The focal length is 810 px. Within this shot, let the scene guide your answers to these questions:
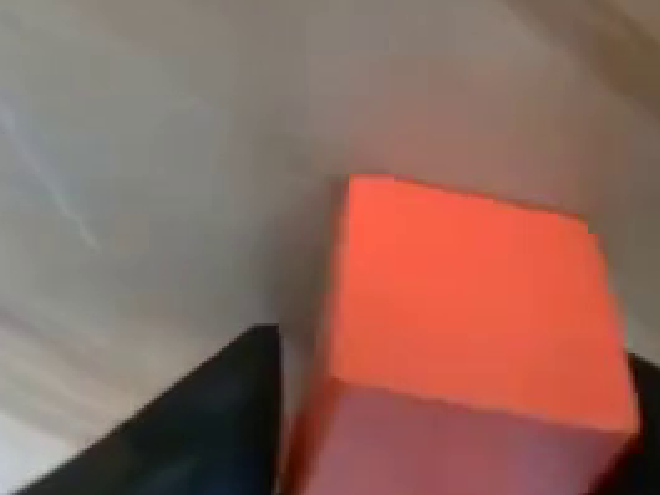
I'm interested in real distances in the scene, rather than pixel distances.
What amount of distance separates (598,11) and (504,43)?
0.033ft

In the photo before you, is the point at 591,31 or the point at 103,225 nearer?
the point at 591,31

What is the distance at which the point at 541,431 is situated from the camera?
0.249ft

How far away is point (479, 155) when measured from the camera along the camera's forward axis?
9.3 cm

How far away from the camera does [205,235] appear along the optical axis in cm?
10.6

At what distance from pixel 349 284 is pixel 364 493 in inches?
0.88

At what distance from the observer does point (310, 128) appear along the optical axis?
0.09 metres

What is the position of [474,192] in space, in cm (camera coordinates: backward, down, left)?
(-9.6, -0.7, -1.7)

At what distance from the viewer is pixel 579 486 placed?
8.1 cm

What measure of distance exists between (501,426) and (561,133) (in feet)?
0.12

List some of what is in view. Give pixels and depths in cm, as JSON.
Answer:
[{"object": "orange block", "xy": [462, 396], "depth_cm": 7.5}]

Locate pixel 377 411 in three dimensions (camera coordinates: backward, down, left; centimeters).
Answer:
(-7.6, 1.5, -0.5)

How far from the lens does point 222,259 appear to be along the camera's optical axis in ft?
0.36

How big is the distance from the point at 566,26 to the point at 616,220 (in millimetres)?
26

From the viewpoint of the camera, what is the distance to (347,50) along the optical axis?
8.7 centimetres

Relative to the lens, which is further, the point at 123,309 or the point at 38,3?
the point at 123,309

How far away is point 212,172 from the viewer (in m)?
0.10

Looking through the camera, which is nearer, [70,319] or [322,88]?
[322,88]
